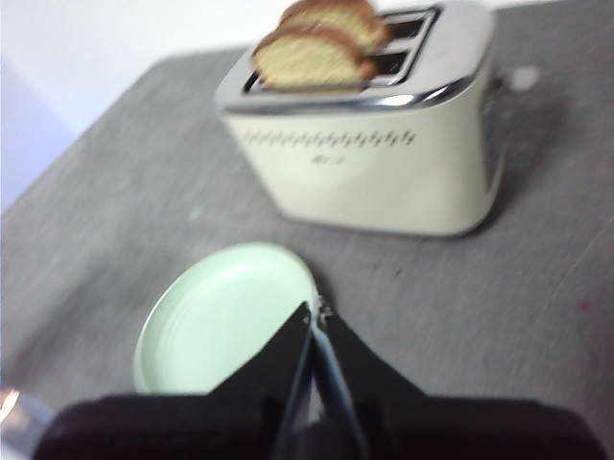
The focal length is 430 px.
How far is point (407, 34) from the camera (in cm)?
37.9
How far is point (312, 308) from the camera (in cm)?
12.4
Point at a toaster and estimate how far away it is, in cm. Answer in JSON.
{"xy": [390, 152], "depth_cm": 35.3}
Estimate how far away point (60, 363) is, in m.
0.510
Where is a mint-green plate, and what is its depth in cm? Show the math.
Location: (216, 316)
Edges: (135, 381), (295, 254)
Span in the image = √((295 - 135)² + (381 - 254)²) = 204 px
Real span ≈ 20.1 cm
Distance = focal length × real span / span in the image = 430 × 20.1 / 204 = 42.4 cm
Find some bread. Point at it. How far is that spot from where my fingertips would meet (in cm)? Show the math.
Where the fingertips would meet: pixel (314, 312), depth ≈ 13.4 cm
Bread: pixel (303, 55), depth ≈ 35.2 cm
Forward = object depth - fingertip depth = 35.2 - 13.4 = 21.8 cm
Right of the fingertips ≈ -0.9 cm
Down from the fingertips ≈ -16.7 cm
Total distance = √(forward² + right² + down²) = √(21.8² + (-0.9)² + (-16.7)²) = 27.5 cm
